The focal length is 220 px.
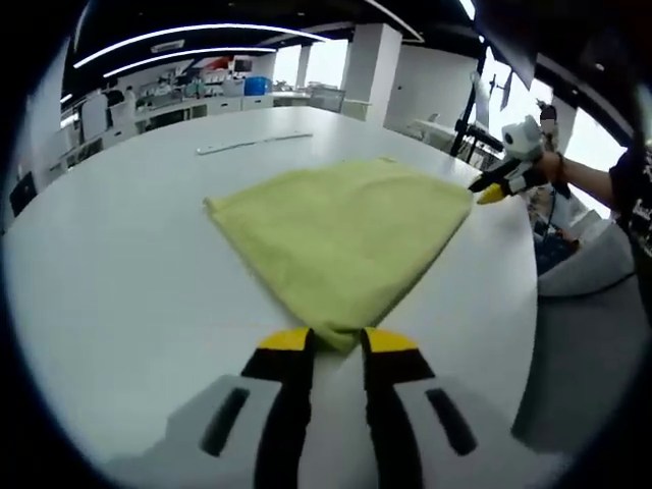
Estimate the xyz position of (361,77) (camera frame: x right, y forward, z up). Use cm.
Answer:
(54.6, 351.4, 337.5)

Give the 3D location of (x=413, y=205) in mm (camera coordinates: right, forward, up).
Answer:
(111, 288, 50)

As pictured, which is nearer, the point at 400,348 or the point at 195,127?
the point at 400,348

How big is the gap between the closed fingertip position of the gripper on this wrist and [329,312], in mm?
18

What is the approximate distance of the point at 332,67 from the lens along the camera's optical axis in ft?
14.38

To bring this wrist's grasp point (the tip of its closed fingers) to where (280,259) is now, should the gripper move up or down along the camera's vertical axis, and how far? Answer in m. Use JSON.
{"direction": "up", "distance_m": 0.035}

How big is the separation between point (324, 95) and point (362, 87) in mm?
1907

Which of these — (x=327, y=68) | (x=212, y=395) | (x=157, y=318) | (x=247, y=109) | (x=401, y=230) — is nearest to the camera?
(x=212, y=395)

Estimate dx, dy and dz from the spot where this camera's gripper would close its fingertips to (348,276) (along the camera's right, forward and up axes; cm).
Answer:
(1.4, 4.7, 2.2)

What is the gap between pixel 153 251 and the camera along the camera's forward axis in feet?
0.50

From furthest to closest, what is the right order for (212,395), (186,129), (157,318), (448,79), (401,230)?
(448,79)
(186,129)
(401,230)
(157,318)
(212,395)

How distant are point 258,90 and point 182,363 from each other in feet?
9.41

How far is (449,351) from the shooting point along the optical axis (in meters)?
0.13

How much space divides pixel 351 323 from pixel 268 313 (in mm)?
57

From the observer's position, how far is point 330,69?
444.5cm

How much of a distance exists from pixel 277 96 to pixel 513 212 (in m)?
2.76

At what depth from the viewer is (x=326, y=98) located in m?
2.38

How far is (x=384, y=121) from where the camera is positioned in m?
4.71

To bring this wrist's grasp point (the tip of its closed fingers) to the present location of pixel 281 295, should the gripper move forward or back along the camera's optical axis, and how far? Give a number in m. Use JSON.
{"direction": "forward", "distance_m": 0.022}

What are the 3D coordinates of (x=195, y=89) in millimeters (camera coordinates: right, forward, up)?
(-3502, 3505, 3790)

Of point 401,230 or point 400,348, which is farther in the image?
point 401,230

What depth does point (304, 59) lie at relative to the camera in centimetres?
466.1

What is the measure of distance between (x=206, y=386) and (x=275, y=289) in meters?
0.09

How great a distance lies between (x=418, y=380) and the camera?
0.221ft

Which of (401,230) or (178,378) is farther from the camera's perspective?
(401,230)

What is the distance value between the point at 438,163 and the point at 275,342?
23.55 inches

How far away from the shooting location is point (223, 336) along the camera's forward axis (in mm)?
115
